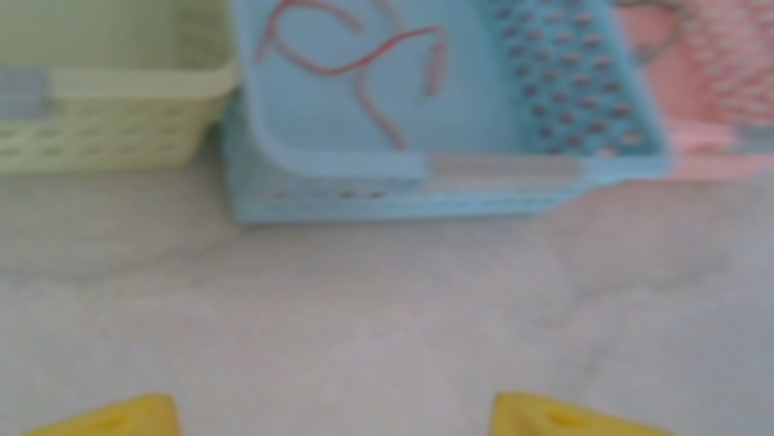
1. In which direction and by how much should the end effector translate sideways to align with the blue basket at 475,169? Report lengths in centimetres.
Something like 5.6 cm right.
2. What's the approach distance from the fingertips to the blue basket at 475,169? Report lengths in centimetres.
12.5 cm or so.
